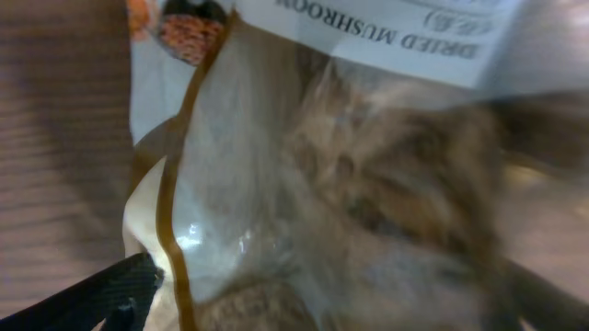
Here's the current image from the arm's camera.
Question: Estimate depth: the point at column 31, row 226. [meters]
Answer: 0.089 meters

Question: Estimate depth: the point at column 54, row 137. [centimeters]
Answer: 7.9 centimeters

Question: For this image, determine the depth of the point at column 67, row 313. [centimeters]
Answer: 6.1 centimeters

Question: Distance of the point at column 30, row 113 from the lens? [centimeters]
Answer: 7.7 centimeters

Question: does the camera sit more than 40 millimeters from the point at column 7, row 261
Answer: yes

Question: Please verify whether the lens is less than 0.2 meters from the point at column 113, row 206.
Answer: yes

